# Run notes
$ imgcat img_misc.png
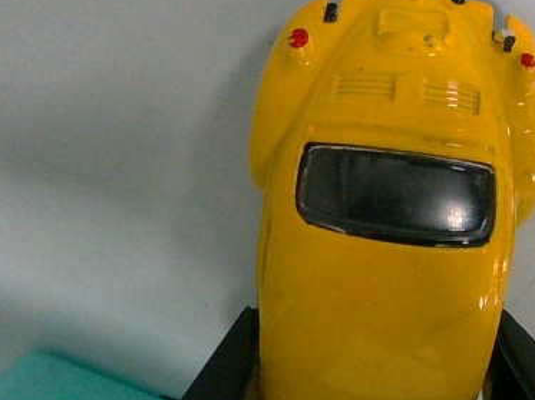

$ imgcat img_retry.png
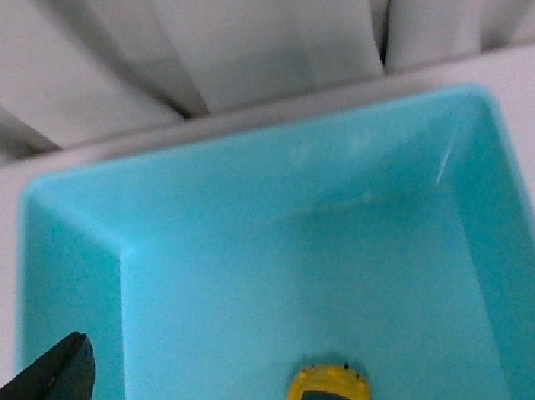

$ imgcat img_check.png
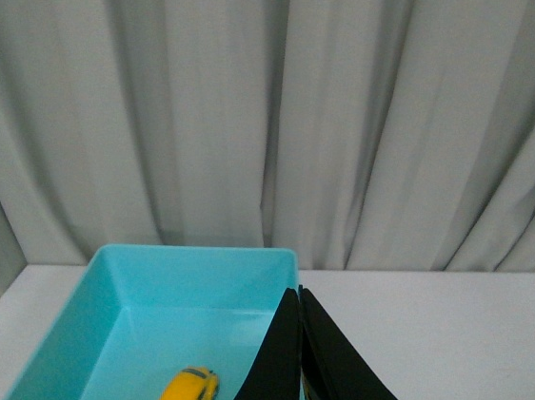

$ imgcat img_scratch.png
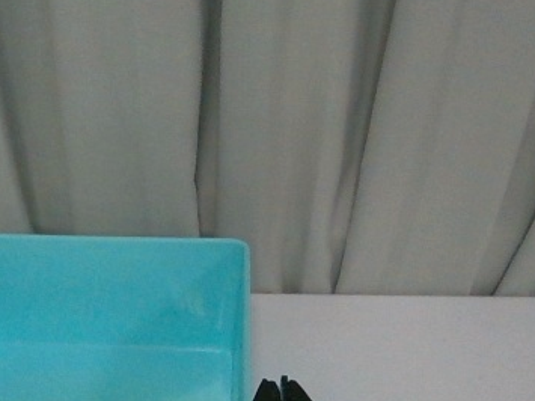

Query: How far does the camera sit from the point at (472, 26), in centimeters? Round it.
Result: 44 centimeters
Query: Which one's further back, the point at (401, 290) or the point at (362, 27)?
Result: the point at (401, 290)
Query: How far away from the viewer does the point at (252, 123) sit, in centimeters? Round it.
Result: 47 centimeters
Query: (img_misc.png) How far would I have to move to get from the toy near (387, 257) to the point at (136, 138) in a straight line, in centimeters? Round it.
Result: 7 centimeters
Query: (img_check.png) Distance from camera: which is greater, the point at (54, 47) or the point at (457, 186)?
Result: the point at (457, 186)
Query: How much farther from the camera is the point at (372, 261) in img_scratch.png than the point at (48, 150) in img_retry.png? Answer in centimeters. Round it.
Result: 12 centimeters
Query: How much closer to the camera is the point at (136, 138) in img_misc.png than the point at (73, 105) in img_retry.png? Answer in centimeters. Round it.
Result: 23 centimeters
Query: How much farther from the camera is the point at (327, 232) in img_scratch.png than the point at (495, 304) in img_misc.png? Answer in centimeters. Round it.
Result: 46 centimeters
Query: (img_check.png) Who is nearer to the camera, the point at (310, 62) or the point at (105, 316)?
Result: the point at (310, 62)
